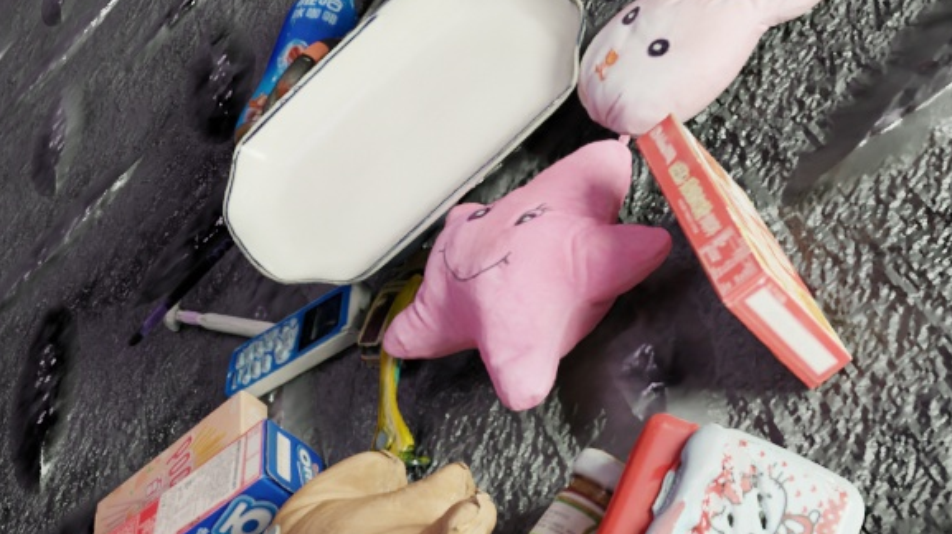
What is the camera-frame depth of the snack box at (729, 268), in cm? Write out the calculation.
Opposite edges: (652, 127), (823, 383)
Actual size across the line of sight ≈ 15.1 cm
Size in pixels = √((823 − 652)² + (383 − 127)²) = 308 px
Focal length ≈ 1510 px
Depth = focal length × actual size ÷ size in pixels = 1510 × 15.1 ÷ 308 = 74.0 cm
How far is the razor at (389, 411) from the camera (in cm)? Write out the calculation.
Opposite edges: (411, 278), (422, 475)
Actual size across the line of sight ≈ 12.0 cm
Size in pixels = √((422 − 411)² + (475 − 278)²) = 197 px
Depth = focal length × actual size ÷ size in pixels = 1510 × 12.0 ÷ 197 = 92.0 cm
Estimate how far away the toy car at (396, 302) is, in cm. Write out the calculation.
Opposite edges: (428, 245), (362, 359)
Actual size across the line of sight ≈ 8.5 cm
Size in pixels = √((428 − 362)² + (359 − 245)²) = 132 px
Depth = focal length × actual size ÷ size in pixels = 1510 × 8.5 ÷ 132 = 97.2 cm
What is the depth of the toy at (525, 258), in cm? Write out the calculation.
Opposite edges: (618, 138), (426, 359)
Actual size across the line of sight ≈ 16.8 cm
Size in pixels = √((618 − 426)² + (359 − 138)²) = 293 px
Depth = focal length × actual size ÷ size in pixels = 1510 × 16.8 ÷ 293 = 86.6 cm
